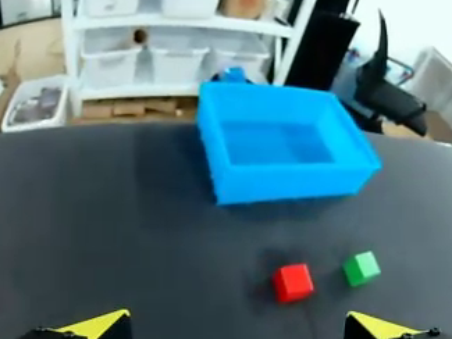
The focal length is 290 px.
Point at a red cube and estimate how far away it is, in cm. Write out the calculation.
Location: (295, 285)
Endpoints: (286, 266), (297, 299)
Apparent span = sqrt((297 - 286)^2 + (299 - 266)^2) = 35 px
Real span: about 3.6 cm
Depth = focal length * real span / apparent span = 290 * 3.6 / 35 = 29.8 cm
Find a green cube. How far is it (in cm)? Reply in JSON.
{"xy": [362, 267], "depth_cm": 31.9}
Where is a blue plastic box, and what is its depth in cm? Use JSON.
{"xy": [278, 142], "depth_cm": 44.9}
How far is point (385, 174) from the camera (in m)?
0.48
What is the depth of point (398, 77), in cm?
170.9
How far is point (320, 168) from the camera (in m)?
0.34
